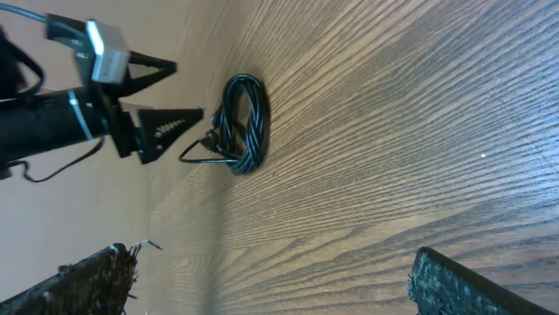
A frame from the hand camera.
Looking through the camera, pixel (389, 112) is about 7.3 inches away.
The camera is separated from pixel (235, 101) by 15.1 inches.
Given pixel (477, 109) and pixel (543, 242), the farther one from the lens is pixel (477, 109).
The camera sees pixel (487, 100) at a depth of 5.4 inches.
